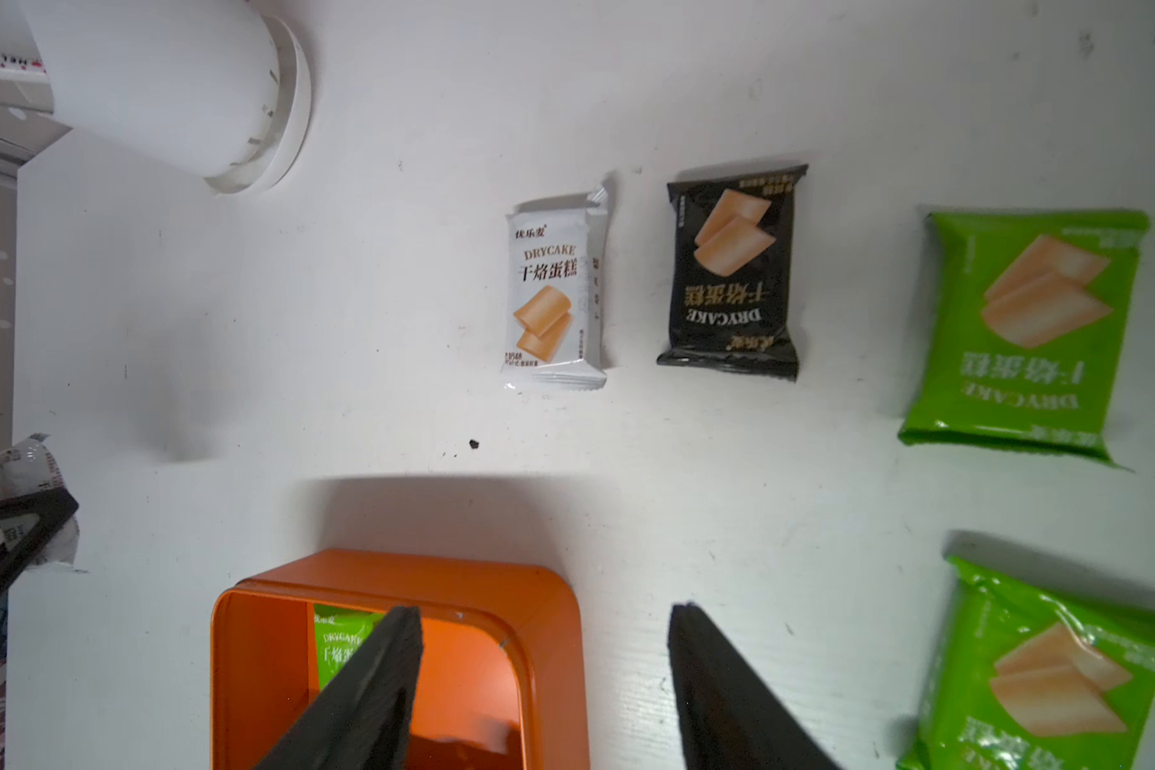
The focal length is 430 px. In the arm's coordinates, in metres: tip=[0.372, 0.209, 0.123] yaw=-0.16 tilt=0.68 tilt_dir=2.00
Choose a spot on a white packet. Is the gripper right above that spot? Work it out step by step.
White packet: pixel (554, 327)
Spot straight below the gripper: (641, 522)
Offset right in the image ≈ -0.036 m
Offset up in the image ≈ 0.083 m
Image right, in the arm's axes = (cos(yaw), sin(yaw)) = (cos(-0.16), sin(-0.16)) = (0.987, -0.159)
Image up, in the arm's axes = (-sin(yaw), cos(yaw)) = (0.159, 0.987)
Move = offset right × image right + offset up × image up = -0.036 × (0.987, -0.159) + 0.083 × (0.159, 0.987) = (-0.022, 0.088) m
New position = tip + move = (0.372, 0.209) + (-0.022, 0.088) = (0.350, 0.297) m
Length of the move = √((-0.022)² + 0.088²) = 0.091 m
Lined up (within 0.02 m)? 0.091 ≥ 0.02, so no
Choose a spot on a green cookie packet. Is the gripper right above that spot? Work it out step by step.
Green cookie packet: pixel (1037, 274)
Spot straight below the gripper: (641, 522)
Offset right in the image ≈ 0.130 m
Offset up in the image ≈ 0.088 m
Image right, in the arm's axes = (cos(yaw), sin(yaw)) = (cos(-0.16), sin(-0.16)) = (0.987, -0.159)
Image up, in the arm's axes = (-sin(yaw), cos(yaw)) = (0.159, 0.987)
Move = offset right × image right + offset up × image up = 0.130 × (0.987, -0.159) + 0.088 × (0.159, 0.987) = (0.142, 0.066) m
New position = tip + move = (0.372, 0.209) + (0.142, 0.066) = (0.514, 0.275) m
Length of the move = √(0.142² + 0.066²) = 0.157 m
Lined up (within 0.02 m)? 0.157 ≥ 0.02, so no
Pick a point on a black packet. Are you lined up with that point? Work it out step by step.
Black packet: pixel (729, 311)
Spot straight below the gripper: (641, 522)
Offset right in the image ≈ 0.039 m
Offset up in the image ≈ 0.084 m
Image right, in the arm's axes = (cos(yaw), sin(yaw)) = (cos(-0.16), sin(-0.16)) = (0.987, -0.159)
Image up, in the arm's axes = (-sin(yaw), cos(yaw)) = (0.159, 0.987)
Move = offset right × image right + offset up × image up = 0.039 × (0.987, -0.159) + 0.084 × (0.159, 0.987) = (0.052, 0.077) m
New position = tip + move = (0.372, 0.209) + (0.052, 0.077) = (0.424, 0.286) m
Length of the move = √(0.052² + 0.077²) = 0.093 m
Lined up (within 0.02 m)? 0.093 ≥ 0.02, so no
